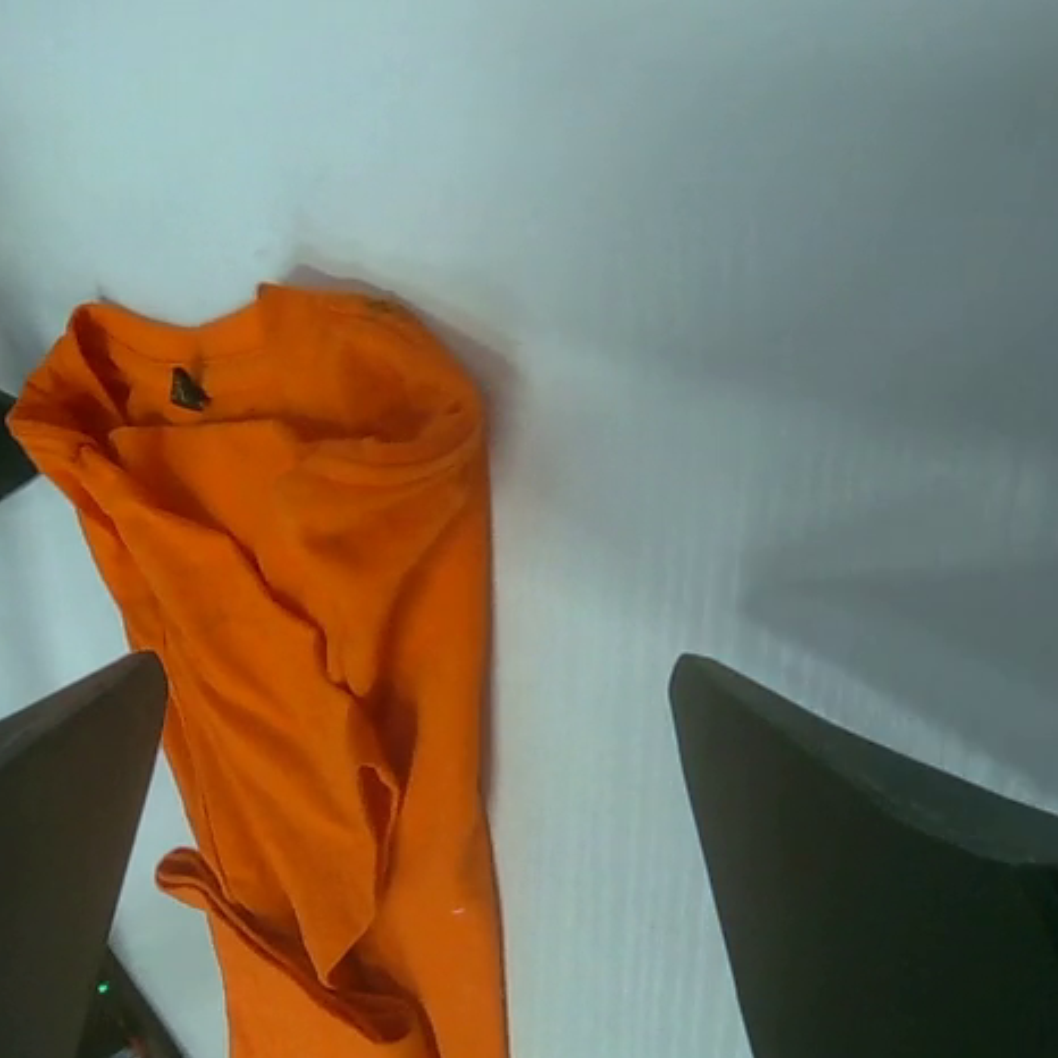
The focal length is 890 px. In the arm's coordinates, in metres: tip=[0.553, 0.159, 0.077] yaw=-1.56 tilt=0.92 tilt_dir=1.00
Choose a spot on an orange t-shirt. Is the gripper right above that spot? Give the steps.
Orange t-shirt: at (359, 668)
Where the gripper would land: (645, 554)
Offset right in the image ≈ -0.063 m
Offset up in the image ≈ -0.044 m
Image right, in the arm's axes = (cos(yaw), sin(yaw)) = (cos(-1.56), sin(-1.56)) = (0.011, -1.000)
Image up, in the arm's axes = (-sin(yaw), cos(yaw)) = (1.000, 0.011)
Move = offset right × image right + offset up × image up = -0.063 × (0.011, -1.000) + (-0.044) × (1.000, 0.011) = (-0.045, 0.063) m
Target = tip + move = (0.553, 0.159) + (-0.045, 0.063) = (0.508, 0.222) m
Distance to move = √((-0.045)² + 0.063²) = 0.077 m
Lined up (within 0.02 m)? 0.077 ≥ 0.02, so no
